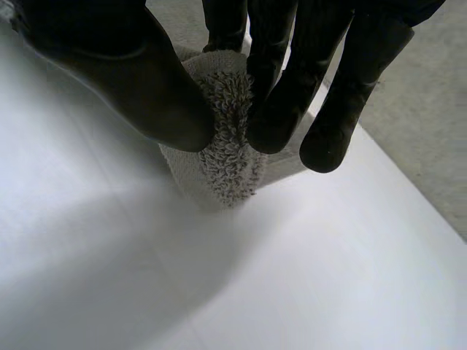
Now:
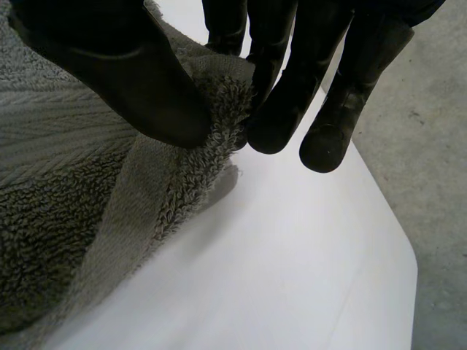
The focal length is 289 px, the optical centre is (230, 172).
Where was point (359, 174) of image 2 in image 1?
[428, 215]
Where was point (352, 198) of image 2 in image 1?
[428, 240]
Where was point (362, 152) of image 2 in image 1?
[425, 193]
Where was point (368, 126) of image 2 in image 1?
[426, 168]
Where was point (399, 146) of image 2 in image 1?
[463, 183]
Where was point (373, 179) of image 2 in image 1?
[443, 218]
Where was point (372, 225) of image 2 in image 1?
[455, 266]
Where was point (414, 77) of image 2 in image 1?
[464, 119]
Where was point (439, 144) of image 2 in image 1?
out of view
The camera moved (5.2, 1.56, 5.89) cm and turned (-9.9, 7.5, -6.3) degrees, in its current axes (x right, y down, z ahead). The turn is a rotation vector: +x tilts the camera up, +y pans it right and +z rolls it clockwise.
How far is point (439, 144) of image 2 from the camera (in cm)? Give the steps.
Same point in image 1: out of view, so can't triangulate
Estimated depth ≈ 46.1 cm
